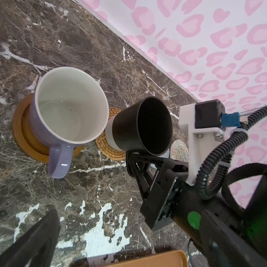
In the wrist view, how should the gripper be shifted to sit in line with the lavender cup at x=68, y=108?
Left by 9.8 cm; up by 0.9 cm.
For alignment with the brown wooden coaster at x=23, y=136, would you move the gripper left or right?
Left.
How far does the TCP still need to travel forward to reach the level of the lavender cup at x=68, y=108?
Roughly 18.5 cm.
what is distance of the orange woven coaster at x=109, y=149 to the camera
Roughly 29.8 cm.
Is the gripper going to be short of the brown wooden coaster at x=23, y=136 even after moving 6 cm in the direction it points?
Yes.
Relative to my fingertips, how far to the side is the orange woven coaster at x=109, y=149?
Left by 3.4 cm.
